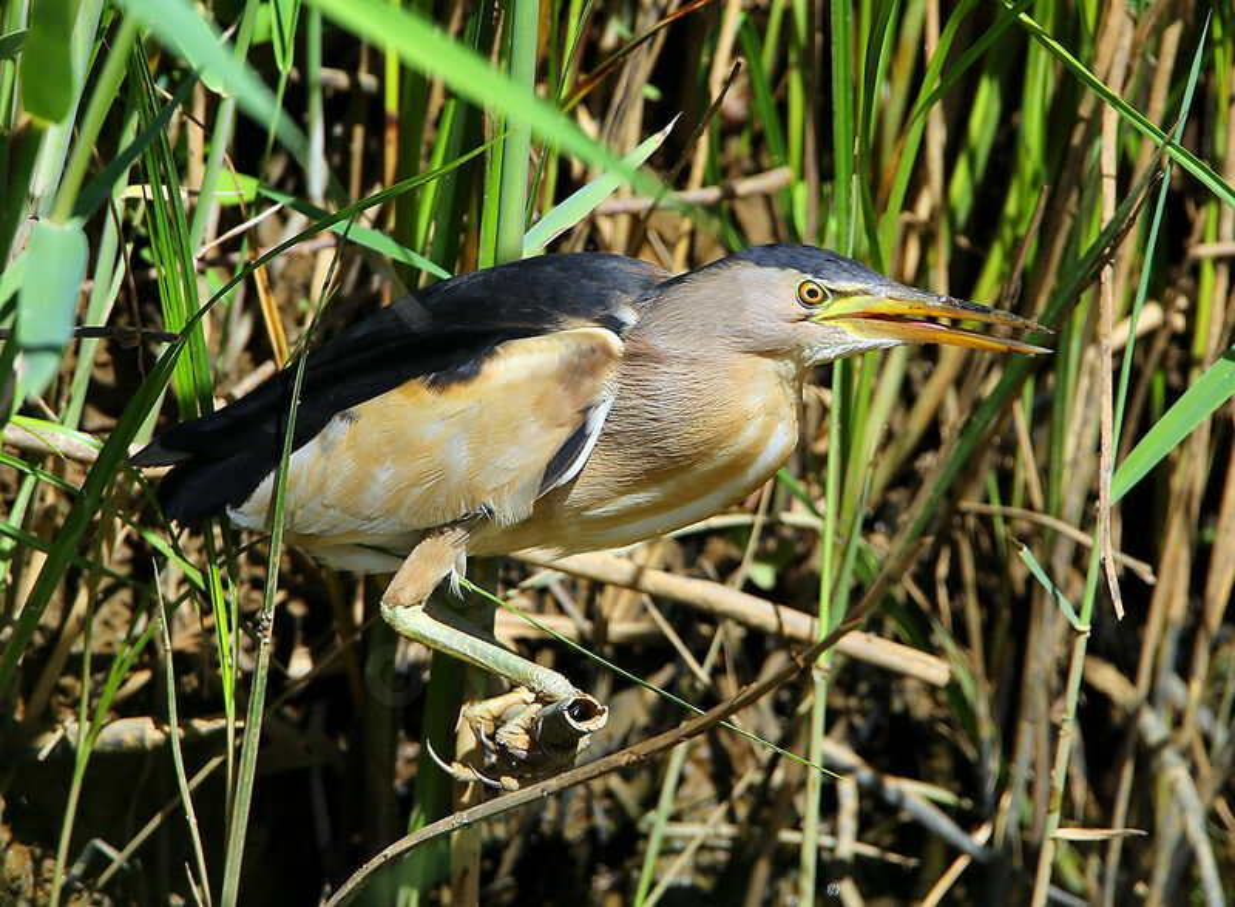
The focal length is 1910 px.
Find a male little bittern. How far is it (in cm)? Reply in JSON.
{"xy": [547, 425], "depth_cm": 52.3}
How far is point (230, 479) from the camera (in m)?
0.522
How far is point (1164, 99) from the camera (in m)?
0.580
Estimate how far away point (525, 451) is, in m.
0.523
